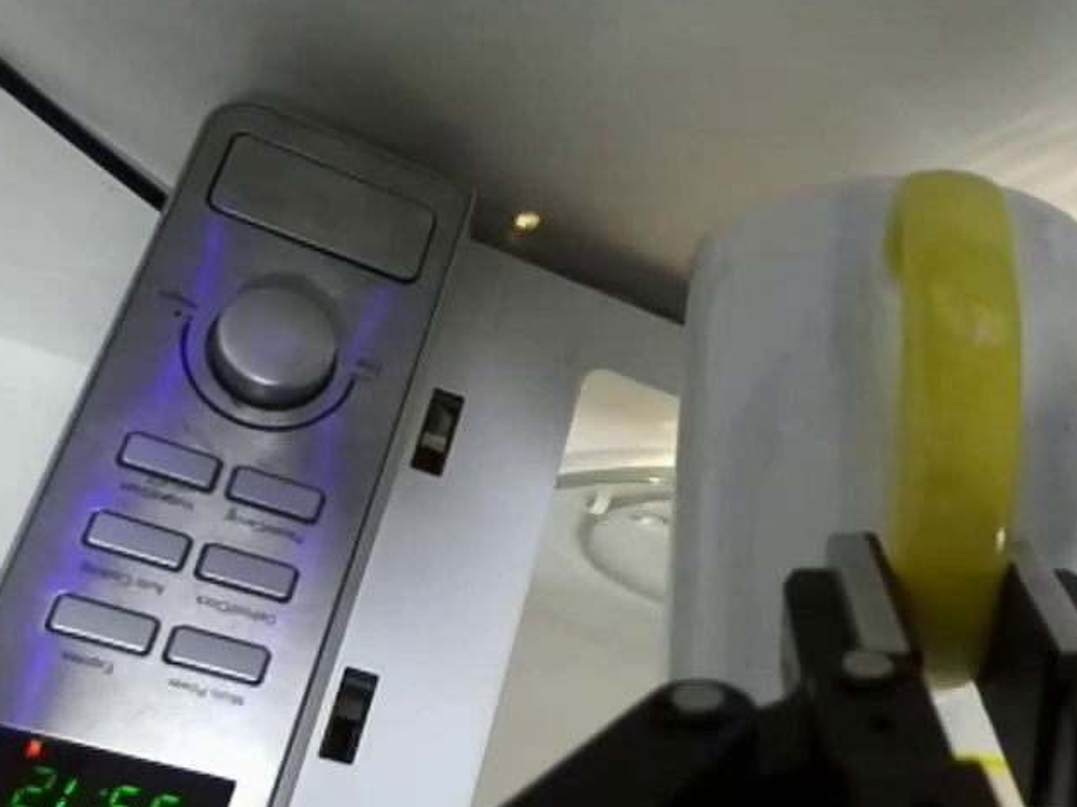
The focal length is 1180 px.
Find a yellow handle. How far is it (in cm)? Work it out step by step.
Pixel: (950, 237)
Edges: (951, 684), (954, 172)
Size in pixels = sqrt((954 - 951)^2 + (684 - 172)^2) = 512 px
True size ≈ 7.3 cm
Depth = focal length * true size / size in pixels = 1180 * 7.3 / 512 = 16.8 cm
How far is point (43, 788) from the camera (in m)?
0.270
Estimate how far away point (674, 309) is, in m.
0.432
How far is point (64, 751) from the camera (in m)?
0.273
